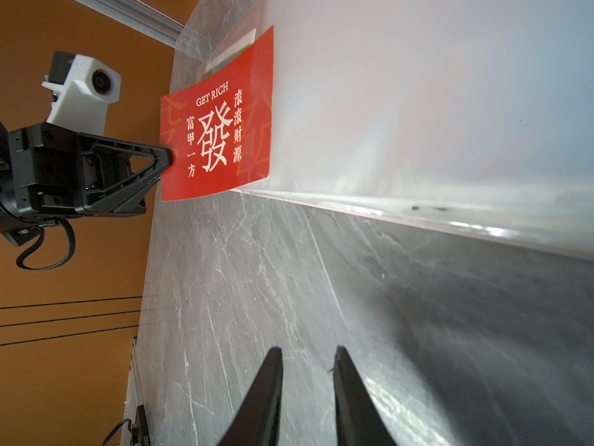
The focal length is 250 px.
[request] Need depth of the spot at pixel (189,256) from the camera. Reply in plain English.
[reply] The image puts the spot at pixel (189,256) at a depth of 34.2 centimeters.
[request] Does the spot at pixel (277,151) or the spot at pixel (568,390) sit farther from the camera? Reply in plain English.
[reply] Between the spot at pixel (568,390) and the spot at pixel (277,151), the one that lies farther from the camera is the spot at pixel (277,151).
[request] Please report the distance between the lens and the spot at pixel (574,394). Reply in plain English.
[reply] The distance from the camera to the spot at pixel (574,394) is 6.2 centimeters.
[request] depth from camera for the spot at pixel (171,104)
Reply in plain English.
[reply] The z-distance from the camera to the spot at pixel (171,104) is 24.2 centimeters.
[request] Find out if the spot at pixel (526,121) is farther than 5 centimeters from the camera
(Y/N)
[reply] Y
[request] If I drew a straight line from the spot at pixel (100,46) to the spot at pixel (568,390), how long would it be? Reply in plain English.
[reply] As the crow flies, the spot at pixel (100,46) to the spot at pixel (568,390) is 79.3 centimeters.
